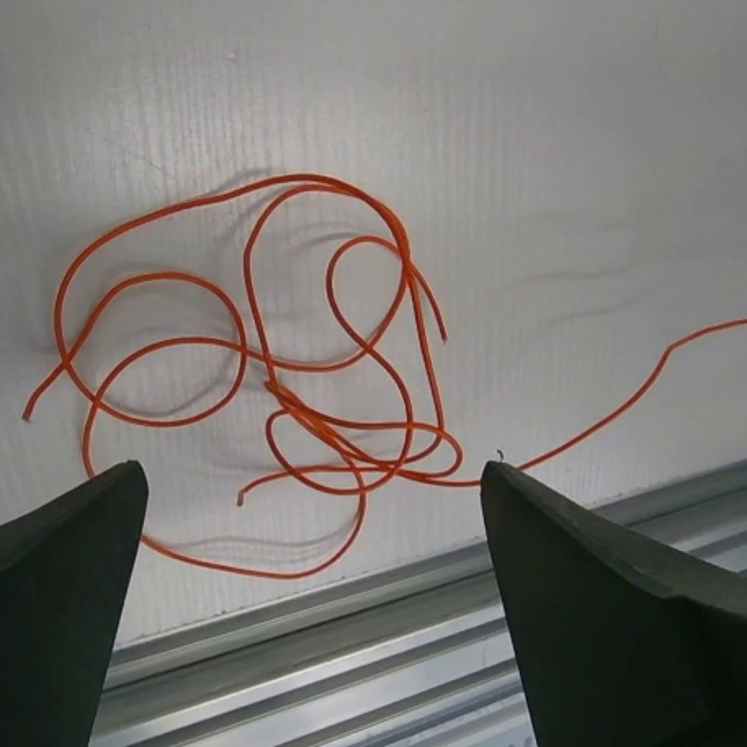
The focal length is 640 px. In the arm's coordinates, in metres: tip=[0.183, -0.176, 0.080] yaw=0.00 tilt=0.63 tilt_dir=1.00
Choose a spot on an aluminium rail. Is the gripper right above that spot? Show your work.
Aluminium rail: pixel (331, 656)
Spot straight below the gripper: (212, 392)
Gap right in the image ≈ 0.047 m
Gap up in the image ≈ -0.128 m
Image right, in the arm's axes = (cos(yaw), sin(yaw)) = (cos(0.00), sin(0.00)) = (1.000, 0.000)
Image up, in the arm's axes = (-sin(yaw), cos(yaw)) = (0.000, 1.000)
Move = gap right * image right + gap up * image up = 0.047 * (1.000, 0.000) + (-0.128) * (0.000, 1.000) = (0.047, -0.128) m
New position = tip + move = (0.183, -0.176) + (0.047, -0.128) = (0.230, -0.304) m
Length of the move = sqrt(0.047^2 + (-0.128)^2) = 0.136 m
Lined up (within 0.02 m)? 0.136 >= 0.02, so no
